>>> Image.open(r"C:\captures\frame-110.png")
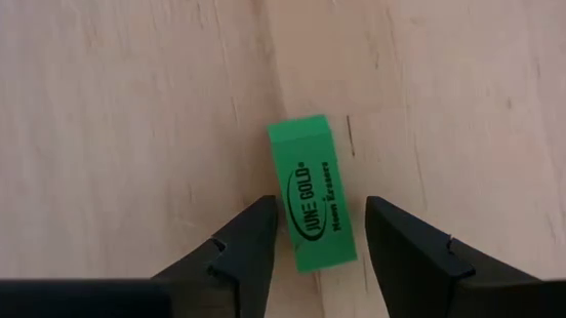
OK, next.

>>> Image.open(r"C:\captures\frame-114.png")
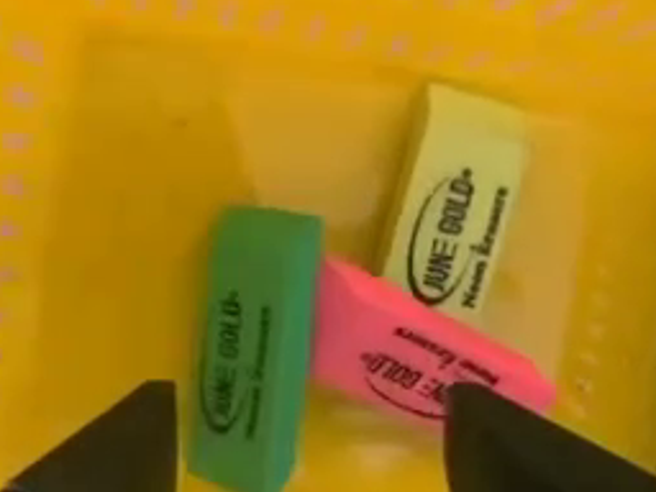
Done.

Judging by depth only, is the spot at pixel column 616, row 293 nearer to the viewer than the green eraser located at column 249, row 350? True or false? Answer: false
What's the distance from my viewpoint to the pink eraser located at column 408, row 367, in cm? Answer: 14.2
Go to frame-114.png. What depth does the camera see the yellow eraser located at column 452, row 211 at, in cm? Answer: 15.3
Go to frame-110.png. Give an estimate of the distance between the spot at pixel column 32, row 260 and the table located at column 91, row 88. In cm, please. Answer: 5.6
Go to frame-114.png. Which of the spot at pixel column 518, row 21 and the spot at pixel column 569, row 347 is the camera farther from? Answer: spot at pixel column 569, row 347
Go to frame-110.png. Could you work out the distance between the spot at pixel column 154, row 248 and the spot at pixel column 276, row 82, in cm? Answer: 6.6
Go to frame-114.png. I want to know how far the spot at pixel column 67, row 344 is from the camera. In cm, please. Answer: 14.5
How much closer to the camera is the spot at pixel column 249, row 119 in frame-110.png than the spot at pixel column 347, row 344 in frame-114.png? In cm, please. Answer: 3.2
